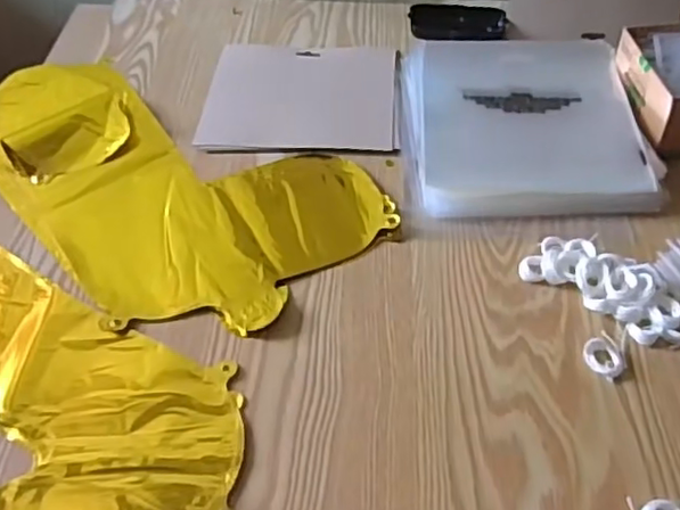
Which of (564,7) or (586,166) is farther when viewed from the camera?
(564,7)

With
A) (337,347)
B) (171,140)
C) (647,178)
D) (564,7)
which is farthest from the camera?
(564,7)

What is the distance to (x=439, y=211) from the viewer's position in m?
0.623

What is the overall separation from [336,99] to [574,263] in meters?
0.311

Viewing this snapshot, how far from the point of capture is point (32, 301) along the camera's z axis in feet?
1.902

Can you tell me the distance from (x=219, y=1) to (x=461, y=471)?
640 mm

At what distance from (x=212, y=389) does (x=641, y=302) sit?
1.078 ft

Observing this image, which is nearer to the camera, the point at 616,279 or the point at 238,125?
the point at 616,279

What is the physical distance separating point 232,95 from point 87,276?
25.9 centimetres

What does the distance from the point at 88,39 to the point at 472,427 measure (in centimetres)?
62.6

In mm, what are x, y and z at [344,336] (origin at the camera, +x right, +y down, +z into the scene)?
(4, 61, 552)

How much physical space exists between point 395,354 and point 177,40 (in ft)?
1.594

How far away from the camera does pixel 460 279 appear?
582 mm

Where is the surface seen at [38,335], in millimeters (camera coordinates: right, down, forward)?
(-228, 59, 559)

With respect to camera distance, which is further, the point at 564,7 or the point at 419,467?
the point at 564,7

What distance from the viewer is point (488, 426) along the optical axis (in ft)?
1.647

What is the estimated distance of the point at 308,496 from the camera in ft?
1.567

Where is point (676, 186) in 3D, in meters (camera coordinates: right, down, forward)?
(0.315, -0.064, 0.646)

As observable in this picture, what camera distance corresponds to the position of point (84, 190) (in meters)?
0.666

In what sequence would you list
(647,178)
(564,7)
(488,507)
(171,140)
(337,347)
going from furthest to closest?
(564,7) → (171,140) → (647,178) → (337,347) → (488,507)

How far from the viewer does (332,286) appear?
582 mm

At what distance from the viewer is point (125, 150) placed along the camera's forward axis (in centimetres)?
70.0

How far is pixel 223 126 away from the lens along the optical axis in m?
0.717
